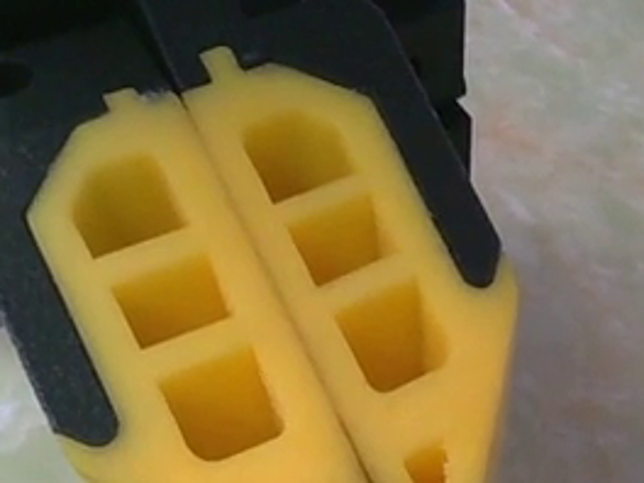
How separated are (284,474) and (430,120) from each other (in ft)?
0.147

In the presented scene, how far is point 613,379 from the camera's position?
353 millimetres

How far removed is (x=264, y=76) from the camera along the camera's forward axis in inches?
4.49

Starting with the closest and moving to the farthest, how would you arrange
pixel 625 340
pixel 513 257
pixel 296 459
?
pixel 296 459
pixel 625 340
pixel 513 257

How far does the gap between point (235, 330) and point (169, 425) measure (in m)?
0.012

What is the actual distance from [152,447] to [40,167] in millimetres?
34

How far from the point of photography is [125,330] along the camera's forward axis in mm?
100

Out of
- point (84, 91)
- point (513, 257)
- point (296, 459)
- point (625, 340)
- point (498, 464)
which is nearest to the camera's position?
point (296, 459)

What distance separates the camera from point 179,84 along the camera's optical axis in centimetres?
11.4

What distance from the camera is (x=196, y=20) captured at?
0.385 ft

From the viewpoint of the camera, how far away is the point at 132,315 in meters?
0.104

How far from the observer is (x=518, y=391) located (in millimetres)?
351

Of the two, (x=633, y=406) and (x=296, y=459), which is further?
(x=633, y=406)

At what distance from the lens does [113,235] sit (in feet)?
0.366

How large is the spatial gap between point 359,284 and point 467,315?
0.040 ft

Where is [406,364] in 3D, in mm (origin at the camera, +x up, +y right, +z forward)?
(-14, 10, 110)

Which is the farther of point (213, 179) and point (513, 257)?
point (513, 257)

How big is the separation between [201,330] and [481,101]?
1.298 ft

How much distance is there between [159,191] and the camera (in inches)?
4.34

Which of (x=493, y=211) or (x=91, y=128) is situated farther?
(x=493, y=211)

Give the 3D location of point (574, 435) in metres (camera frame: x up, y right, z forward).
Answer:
(-0.071, 0.092, 0.336)

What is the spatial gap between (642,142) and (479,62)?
9.8 cm

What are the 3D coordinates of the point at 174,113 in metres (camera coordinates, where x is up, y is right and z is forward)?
(0.014, -0.016, 0.112)
